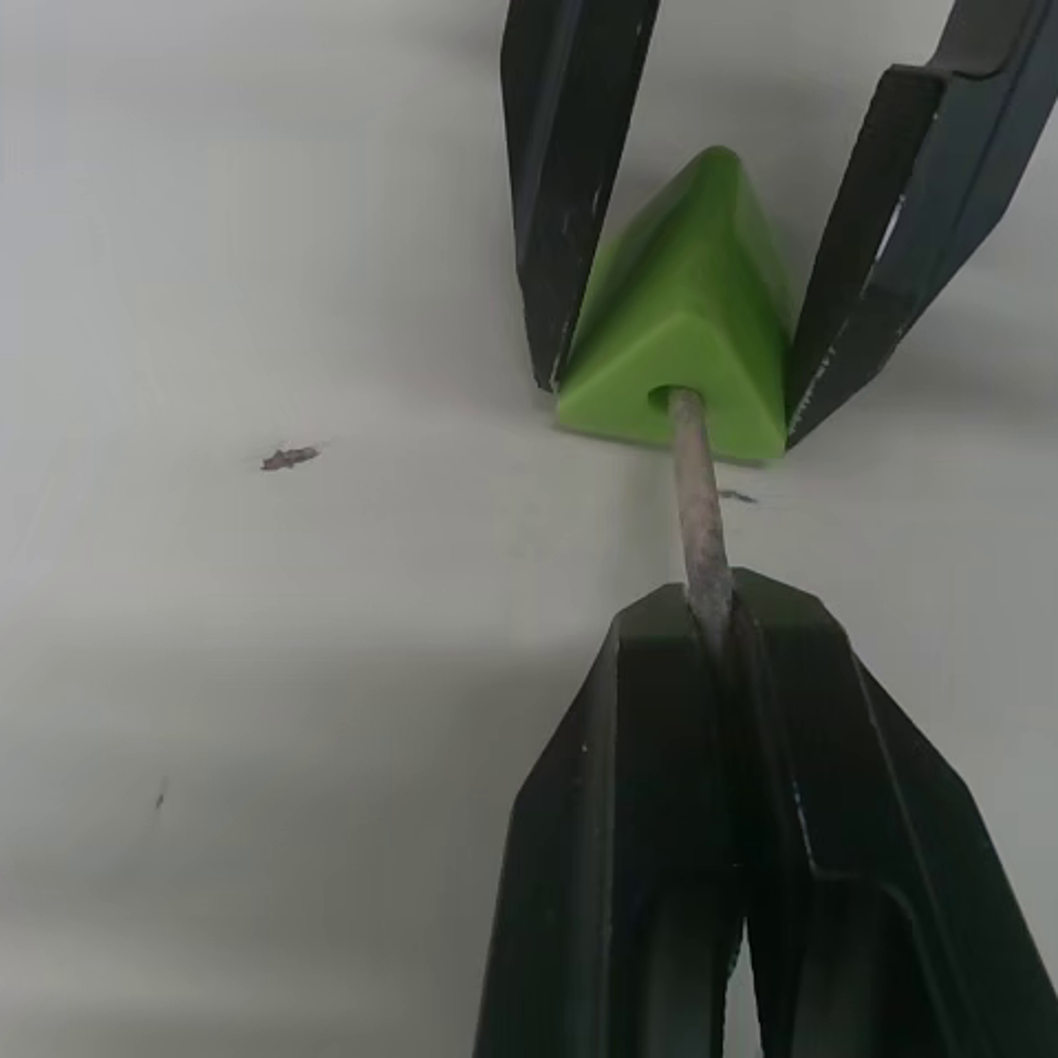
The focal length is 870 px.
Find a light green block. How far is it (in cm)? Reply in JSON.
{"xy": [686, 307], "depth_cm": 10.7}
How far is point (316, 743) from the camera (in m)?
0.109
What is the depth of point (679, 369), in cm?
11.3
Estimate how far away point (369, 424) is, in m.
0.127
